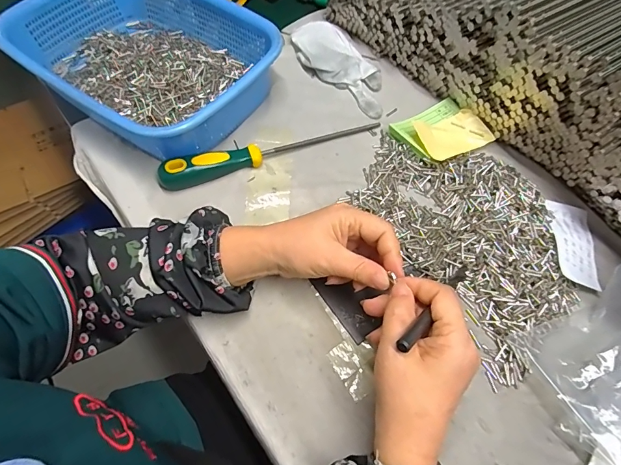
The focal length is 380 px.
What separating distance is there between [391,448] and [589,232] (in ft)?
1.011

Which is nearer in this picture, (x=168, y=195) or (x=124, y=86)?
(x=168, y=195)

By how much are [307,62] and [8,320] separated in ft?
1.337

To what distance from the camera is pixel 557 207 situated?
39.7 cm

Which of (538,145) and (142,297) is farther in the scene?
(538,145)

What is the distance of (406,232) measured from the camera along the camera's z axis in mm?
379

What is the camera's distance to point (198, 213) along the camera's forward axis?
0.326m

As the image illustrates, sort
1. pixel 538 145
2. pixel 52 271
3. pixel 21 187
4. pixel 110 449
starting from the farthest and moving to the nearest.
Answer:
pixel 21 187 > pixel 538 145 > pixel 52 271 > pixel 110 449

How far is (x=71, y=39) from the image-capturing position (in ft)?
1.610

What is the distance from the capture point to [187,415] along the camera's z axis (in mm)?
403

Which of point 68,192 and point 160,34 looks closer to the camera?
point 160,34

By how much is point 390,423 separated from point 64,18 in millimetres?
572

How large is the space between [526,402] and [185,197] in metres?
0.364

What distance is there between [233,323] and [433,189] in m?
0.249

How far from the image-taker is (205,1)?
47.1 cm

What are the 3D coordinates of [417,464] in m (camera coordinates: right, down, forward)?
(0.063, 0.138, 0.227)

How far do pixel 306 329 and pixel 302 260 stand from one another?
0.246 feet

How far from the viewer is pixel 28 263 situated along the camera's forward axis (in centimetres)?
28.3

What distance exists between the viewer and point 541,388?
0.314m

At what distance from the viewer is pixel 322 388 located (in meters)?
0.314

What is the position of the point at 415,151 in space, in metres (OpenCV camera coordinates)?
(0.114, -0.088, 0.414)

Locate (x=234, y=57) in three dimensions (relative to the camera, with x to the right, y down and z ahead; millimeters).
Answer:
(-96, -222, 485)

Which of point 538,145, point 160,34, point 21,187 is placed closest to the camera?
point 538,145
